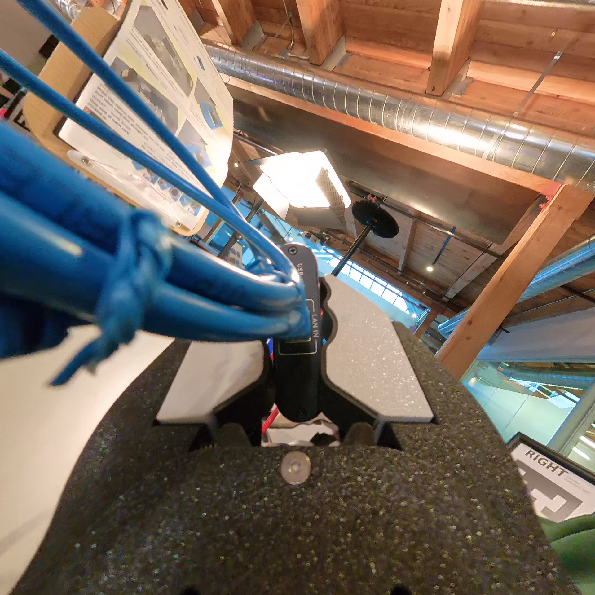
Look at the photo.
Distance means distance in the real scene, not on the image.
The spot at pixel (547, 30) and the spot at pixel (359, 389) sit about 9.4 ft from each other.
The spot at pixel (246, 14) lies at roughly 9.4 ft from the camera.
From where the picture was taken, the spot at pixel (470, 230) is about 6.9 ft away.
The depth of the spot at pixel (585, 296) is 9.2 ft.
